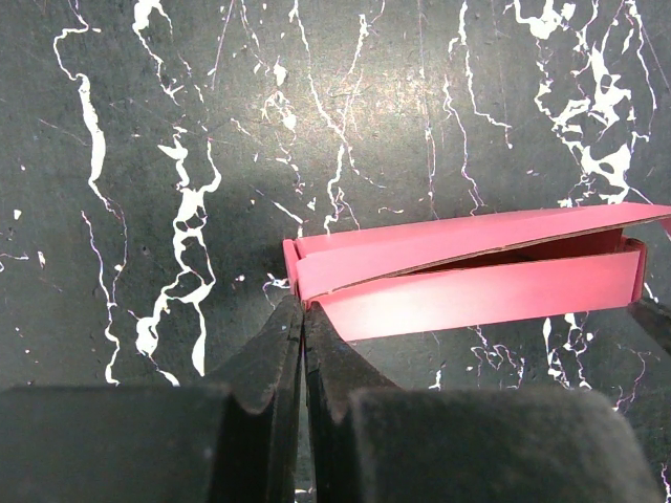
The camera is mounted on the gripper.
Point (x=257, y=236) or point (x=383, y=264): which one is nearer the camera?
point (x=383, y=264)

Is the camera closer to point (x=232, y=345) than to point (x=410, y=301)? Write 1 for yes and 0 for no.
0

Tell me the distance from the camera to point (x=23, y=216). [inches] Roughly is fine. Spell it out.
eight inches

Point (x=493, y=87) or point (x=577, y=350), farther from camera?
point (x=577, y=350)

I'd like to know the distance between point (x=257, y=236) and point (x=23, y=216). [inches] Roughly is fine. Spell it out.
four inches

Roughly how far is point (x=232, y=345) from point (x=577, y=350) in the actual scene? [inches] Roughly is fine. Spell it out.
eight inches

what's the real distance point (x=383, y=264) to point (x=493, y=87)
[inches] Roughly is fine. Spell it out.
five inches

